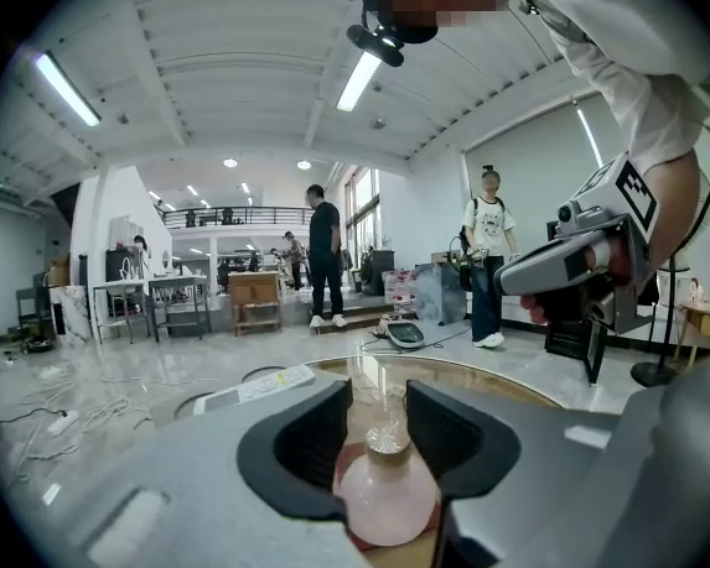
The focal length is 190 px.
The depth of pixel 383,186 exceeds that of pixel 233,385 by 10.4ft.
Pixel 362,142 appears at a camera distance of 8.9ft.
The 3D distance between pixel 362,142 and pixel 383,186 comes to 5.3ft.
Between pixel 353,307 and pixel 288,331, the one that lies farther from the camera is pixel 353,307.
